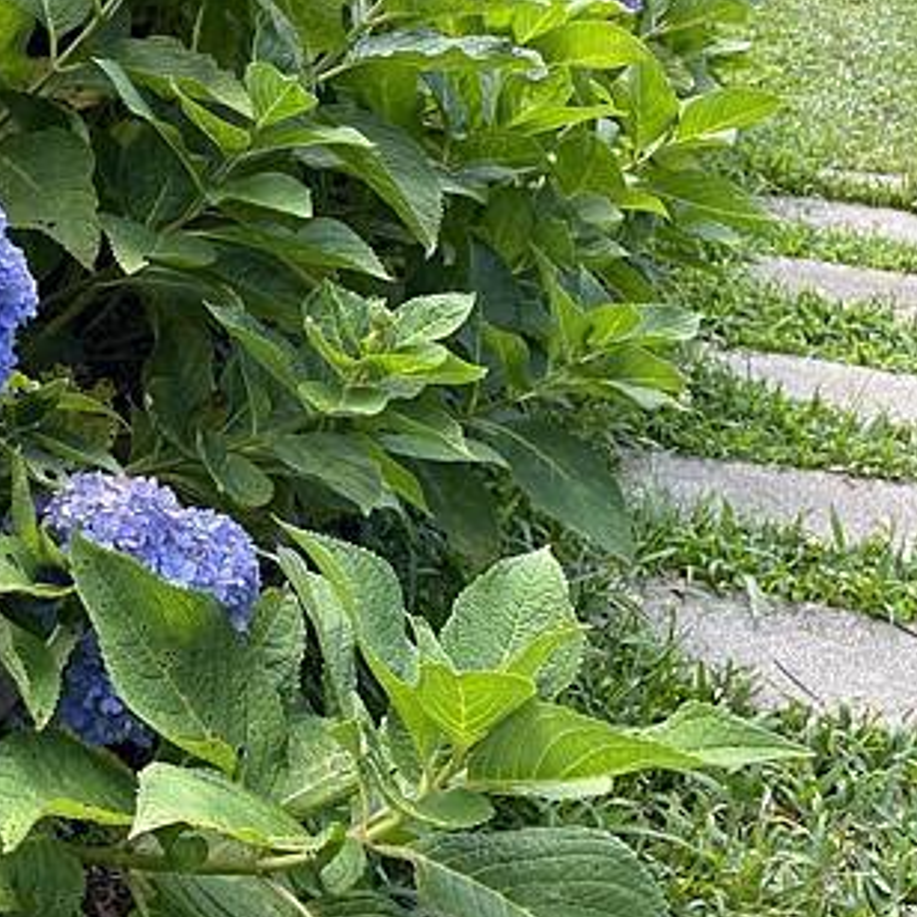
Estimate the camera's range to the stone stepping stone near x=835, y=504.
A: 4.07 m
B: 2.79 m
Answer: B
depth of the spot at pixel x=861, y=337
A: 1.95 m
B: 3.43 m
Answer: B
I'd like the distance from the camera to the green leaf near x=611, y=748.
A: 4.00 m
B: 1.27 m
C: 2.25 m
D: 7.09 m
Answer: B
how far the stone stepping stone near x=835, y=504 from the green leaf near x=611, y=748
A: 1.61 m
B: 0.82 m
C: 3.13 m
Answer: A
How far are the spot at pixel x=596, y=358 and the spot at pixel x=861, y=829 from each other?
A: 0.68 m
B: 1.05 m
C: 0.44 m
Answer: C
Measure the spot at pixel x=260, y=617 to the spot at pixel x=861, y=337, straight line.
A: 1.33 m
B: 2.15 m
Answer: B
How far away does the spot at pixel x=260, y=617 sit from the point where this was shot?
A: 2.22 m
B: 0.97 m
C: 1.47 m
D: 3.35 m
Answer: C
